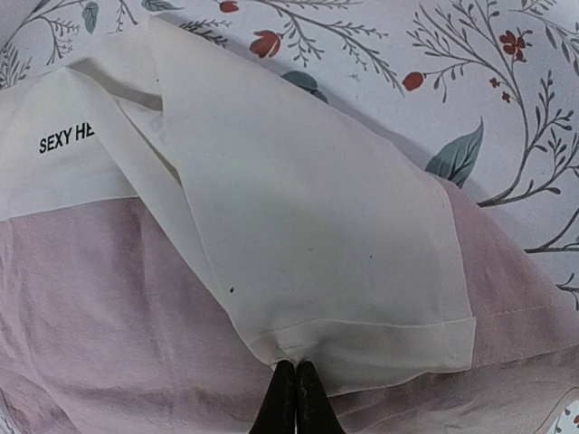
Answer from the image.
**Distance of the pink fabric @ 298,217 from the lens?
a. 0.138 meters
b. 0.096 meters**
b

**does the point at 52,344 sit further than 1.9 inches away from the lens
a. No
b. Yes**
b

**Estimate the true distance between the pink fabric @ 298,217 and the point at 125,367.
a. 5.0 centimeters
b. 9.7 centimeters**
b

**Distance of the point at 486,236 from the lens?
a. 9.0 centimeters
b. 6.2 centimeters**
a

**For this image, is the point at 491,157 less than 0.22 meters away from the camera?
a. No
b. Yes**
b

